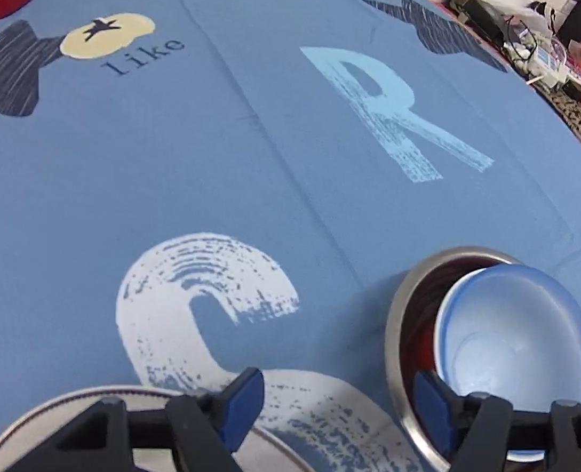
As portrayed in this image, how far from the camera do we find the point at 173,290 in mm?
219

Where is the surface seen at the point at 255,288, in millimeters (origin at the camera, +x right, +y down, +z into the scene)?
(-20, 30, 229)

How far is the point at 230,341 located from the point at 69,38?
1.235ft

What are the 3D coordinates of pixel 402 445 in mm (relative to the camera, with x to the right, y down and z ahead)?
(59, 114, 190)

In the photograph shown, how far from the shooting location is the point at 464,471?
0.06m

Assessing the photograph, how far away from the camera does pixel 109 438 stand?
7.3cm

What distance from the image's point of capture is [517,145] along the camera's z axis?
1.279 feet

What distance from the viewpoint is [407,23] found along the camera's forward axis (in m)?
0.52

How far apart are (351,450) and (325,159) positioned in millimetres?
207

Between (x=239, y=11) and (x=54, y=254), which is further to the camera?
(x=239, y=11)

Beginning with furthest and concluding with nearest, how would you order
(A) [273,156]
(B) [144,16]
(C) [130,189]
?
(B) [144,16], (A) [273,156], (C) [130,189]

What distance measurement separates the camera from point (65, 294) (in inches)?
7.98

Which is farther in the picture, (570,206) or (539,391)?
(570,206)

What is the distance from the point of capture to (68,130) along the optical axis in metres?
0.27

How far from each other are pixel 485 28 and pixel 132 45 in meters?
0.82

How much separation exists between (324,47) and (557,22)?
1.29m

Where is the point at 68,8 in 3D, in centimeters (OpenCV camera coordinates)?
(-29.7, -29.8, 39.2)

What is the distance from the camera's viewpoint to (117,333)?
0.648 feet

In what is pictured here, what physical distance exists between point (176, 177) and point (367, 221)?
5.34 inches

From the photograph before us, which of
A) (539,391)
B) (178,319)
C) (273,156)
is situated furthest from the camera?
(273,156)

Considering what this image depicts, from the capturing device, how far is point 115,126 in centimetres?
28.2

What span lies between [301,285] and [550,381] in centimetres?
15.3

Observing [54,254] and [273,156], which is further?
[273,156]
